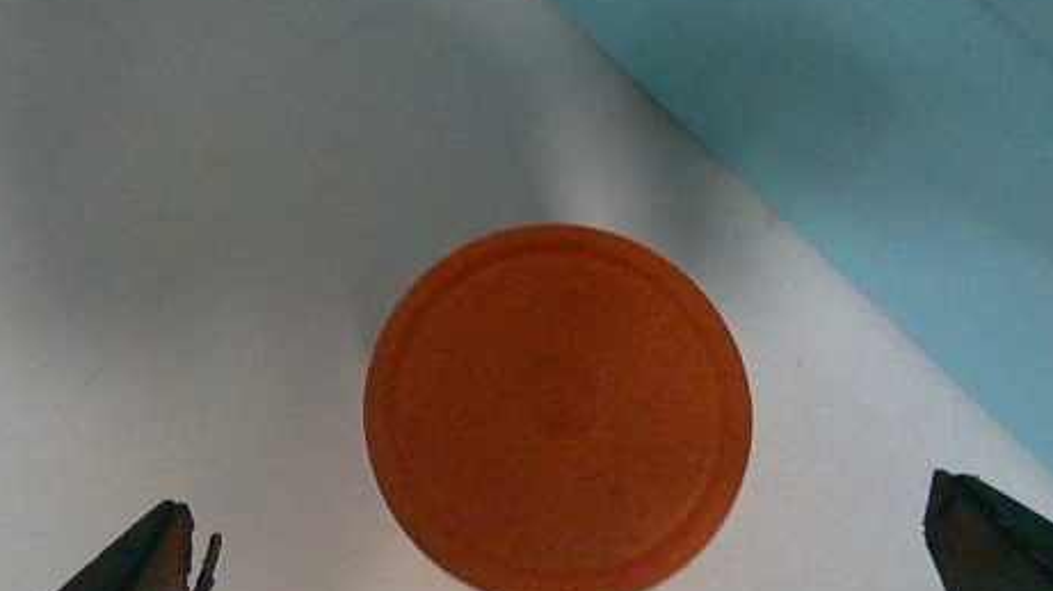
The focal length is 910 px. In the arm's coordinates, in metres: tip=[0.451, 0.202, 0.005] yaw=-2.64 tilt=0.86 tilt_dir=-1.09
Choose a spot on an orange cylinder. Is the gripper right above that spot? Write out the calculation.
Orange cylinder: pixel (558, 414)
Where the gripper would land: (518, 513)
Gap right in the image ≈ 0.005 m
Gap up in the image ≈ 0.011 m
Image right, in the arm's axes = (cos(yaw), sin(yaw)) = (cos(-2.64), sin(-2.64)) = (-0.877, -0.481)
Image up, in the arm's axes = (-sin(yaw), cos(yaw)) = (0.481, -0.877)
Move = gap right × image right + gap up × image up = 0.005 × (-0.877, -0.481) + 0.011 × (0.481, -0.877) = (0.001, -0.012) m
New position = tip + move = (0.451, 0.202) + (0.001, -0.012) = (0.452, 0.190) m
Distance to move = √(0.001² + (-0.012)²) = 0.012 m
Lined up (within 0.02 m)? 0.012 < 0.02, so yes
